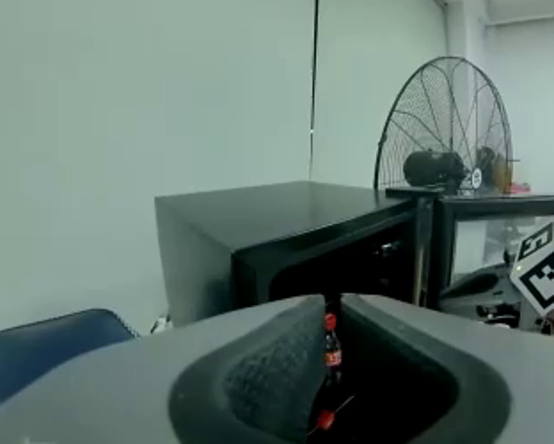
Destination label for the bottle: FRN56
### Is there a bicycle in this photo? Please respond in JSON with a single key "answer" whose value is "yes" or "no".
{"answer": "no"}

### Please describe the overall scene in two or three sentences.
A gripper fills the lower part of the view, with a red-capped bottle visible between its jaws. Behind it stands a dark, box-shaped appliance with its door open, in front of a pale wall. A large fan with a wire guard is visible to the right, and part of a dark blue seat or cushion appears on the left.

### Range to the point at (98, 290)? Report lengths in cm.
78.2 cm from the camera.

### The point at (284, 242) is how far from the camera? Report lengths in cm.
The camera is 27.0 cm from the point at (284, 242).

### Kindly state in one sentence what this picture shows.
The picture shows a gripper in front of an open, dark, box-shaped appliance, with a red-capped bottle seen between the jaws and a large fan in the background.

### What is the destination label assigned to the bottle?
The destination label for the bottle is FRN56.

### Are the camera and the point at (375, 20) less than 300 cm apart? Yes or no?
Yes.

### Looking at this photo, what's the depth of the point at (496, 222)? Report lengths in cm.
Depth: 39.5 cm.

